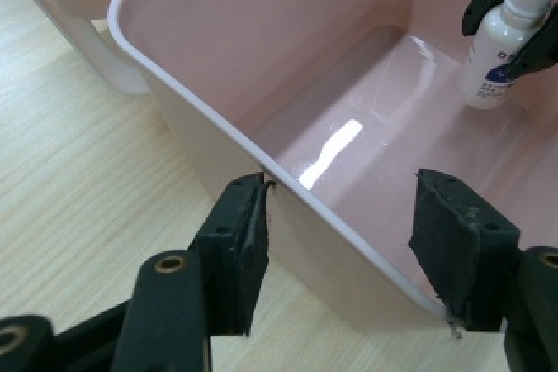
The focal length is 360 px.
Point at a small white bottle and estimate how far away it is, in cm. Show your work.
Pixel: (510, 22)
Edges: (480, 24), (522, 44)
Size in the image = √((522 − 480)² + (44 − 24)²) = 47 px
Real size ≈ 2.3 cm
Distance = focal length × real size ÷ size in the image = 360 × 2.3 ÷ 47 = 17.6 cm
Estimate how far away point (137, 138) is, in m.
0.24
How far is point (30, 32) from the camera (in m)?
0.28
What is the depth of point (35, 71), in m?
0.26
